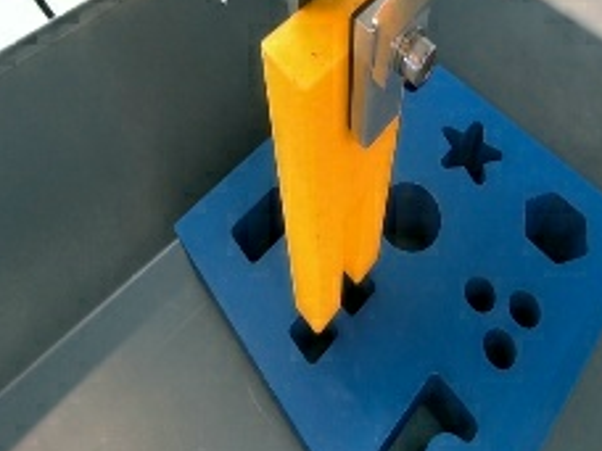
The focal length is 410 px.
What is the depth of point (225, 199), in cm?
29.7
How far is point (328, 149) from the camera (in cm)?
14.7
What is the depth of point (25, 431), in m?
0.275
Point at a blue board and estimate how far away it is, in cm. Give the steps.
Location: (442, 378)
Edge pixels: (290, 417), (552, 156)
Apparent span = √((552 − 290)² + (417 − 156)²) = 370 px
Physical span ≈ 22.7 cm
Distance from the camera = focal length × physical span ÷ apparent span = 410 × 22.7 ÷ 370 = 25.2 cm
